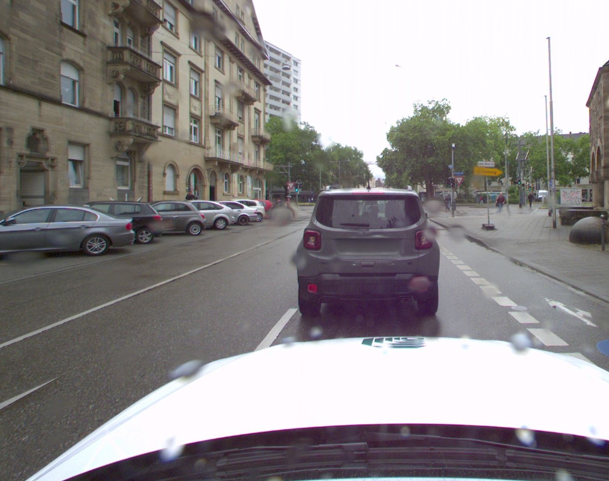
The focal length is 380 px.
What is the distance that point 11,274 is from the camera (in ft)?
32.4

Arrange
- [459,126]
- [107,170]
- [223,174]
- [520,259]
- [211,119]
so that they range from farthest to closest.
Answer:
[459,126], [223,174], [211,119], [107,170], [520,259]

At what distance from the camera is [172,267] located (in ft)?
33.3

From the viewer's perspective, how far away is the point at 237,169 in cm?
3758

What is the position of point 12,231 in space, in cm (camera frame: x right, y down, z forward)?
(-717, -35, 1160)

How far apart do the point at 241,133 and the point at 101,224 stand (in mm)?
29456

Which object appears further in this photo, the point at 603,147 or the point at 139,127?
the point at 139,127

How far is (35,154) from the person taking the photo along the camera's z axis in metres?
18.1

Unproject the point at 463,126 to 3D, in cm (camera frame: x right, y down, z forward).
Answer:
(3229, -2271, 7059)

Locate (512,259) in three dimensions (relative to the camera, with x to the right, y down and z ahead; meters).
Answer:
(5.17, 0.51, 8.73)

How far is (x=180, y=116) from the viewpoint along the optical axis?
28798 millimetres

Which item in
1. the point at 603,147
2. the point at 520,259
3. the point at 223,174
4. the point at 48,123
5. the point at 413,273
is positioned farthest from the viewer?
the point at 223,174

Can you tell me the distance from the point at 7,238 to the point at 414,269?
36.7ft

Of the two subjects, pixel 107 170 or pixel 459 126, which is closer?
pixel 107 170

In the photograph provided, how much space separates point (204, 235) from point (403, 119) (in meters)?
63.4

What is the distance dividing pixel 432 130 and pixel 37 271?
232ft

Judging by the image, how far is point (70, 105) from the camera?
1996 centimetres

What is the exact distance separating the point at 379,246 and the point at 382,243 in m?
0.05

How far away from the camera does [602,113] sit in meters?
13.5

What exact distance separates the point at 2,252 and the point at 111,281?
15.7 feet

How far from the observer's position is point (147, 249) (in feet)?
45.8

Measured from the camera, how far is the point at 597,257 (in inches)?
304

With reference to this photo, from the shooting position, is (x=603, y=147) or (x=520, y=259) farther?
(x=603, y=147)
